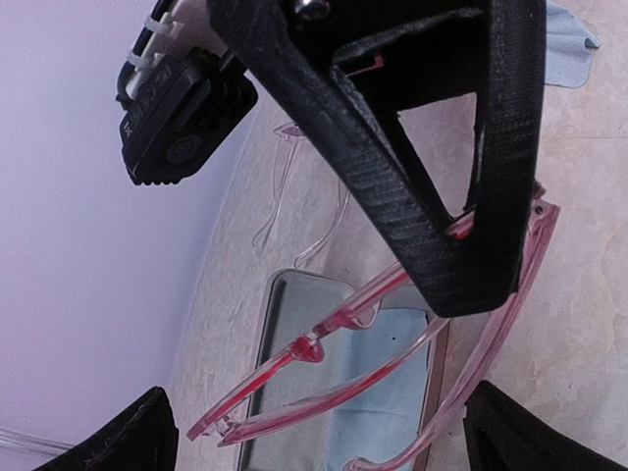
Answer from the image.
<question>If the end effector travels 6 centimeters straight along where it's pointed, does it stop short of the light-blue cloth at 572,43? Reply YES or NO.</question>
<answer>YES</answer>
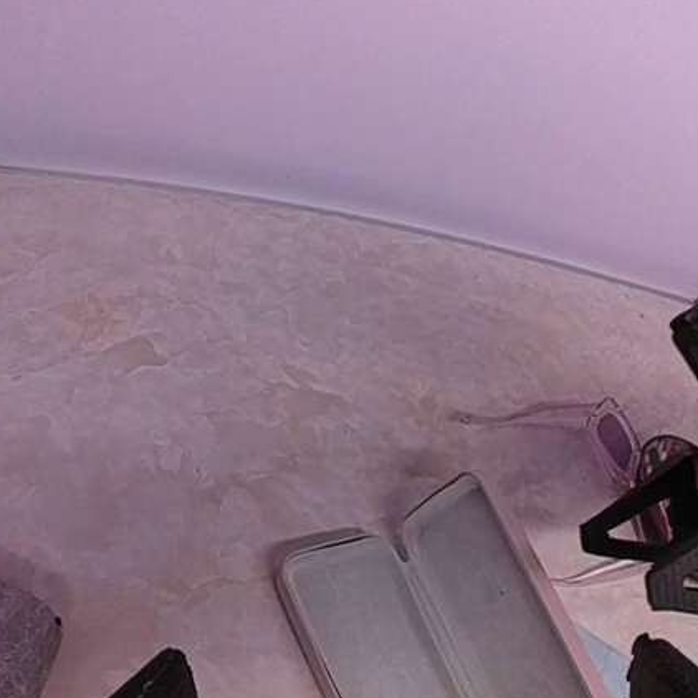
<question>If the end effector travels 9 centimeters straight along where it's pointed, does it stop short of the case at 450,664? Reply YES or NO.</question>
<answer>YES</answer>
